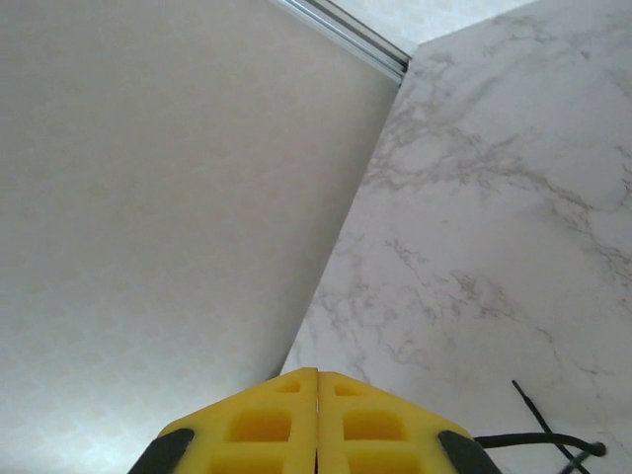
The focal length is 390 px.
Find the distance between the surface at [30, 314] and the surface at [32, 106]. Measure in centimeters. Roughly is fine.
31 centimetres
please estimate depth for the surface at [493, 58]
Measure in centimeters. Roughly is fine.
48 centimetres
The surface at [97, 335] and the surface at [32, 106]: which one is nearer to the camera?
the surface at [32, 106]
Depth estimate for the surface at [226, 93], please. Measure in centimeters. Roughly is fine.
64 centimetres
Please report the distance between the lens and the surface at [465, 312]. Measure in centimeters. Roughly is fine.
39 centimetres
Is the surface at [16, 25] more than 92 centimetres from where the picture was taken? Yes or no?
no
